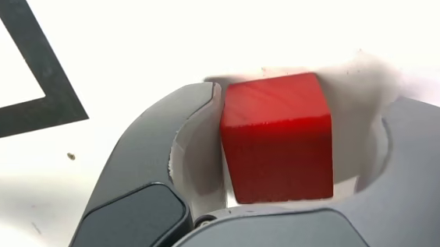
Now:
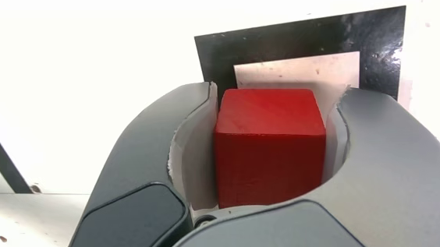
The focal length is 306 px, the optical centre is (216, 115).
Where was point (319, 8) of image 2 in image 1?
out of view
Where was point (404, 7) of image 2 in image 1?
out of view
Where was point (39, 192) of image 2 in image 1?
out of view
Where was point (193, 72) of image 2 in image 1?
out of view
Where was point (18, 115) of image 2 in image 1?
out of view
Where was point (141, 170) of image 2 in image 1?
on the gripper
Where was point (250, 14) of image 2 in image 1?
out of view
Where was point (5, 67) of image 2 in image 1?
out of view
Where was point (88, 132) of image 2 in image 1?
out of view
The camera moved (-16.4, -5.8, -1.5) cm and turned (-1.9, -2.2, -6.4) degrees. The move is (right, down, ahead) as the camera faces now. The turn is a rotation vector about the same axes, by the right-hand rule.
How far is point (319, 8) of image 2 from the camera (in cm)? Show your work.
Match in image 1: out of view, so can't triangulate
Depth ≈ 13.8 cm
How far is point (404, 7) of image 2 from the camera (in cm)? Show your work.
Match in image 1: out of view, so can't triangulate
Depth ≈ 13.1 cm
